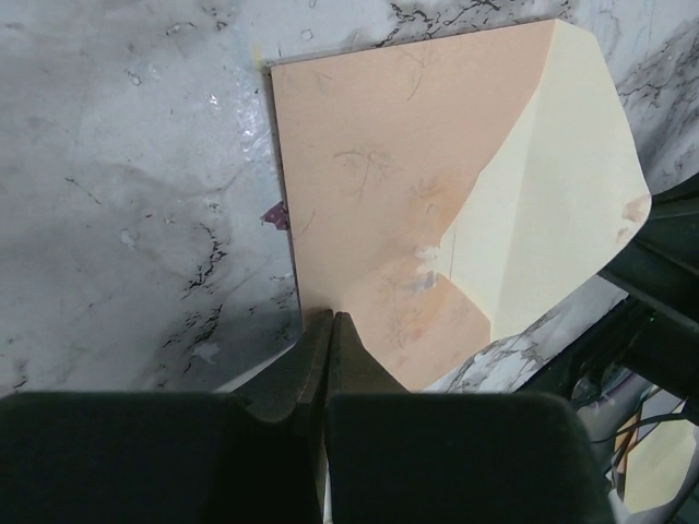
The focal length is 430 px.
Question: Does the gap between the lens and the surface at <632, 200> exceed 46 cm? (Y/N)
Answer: N

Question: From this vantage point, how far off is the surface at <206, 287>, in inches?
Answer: 4.7

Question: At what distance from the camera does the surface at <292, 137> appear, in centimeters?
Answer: 11.3

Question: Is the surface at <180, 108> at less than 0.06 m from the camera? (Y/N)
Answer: N

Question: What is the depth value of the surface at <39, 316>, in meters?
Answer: 0.096

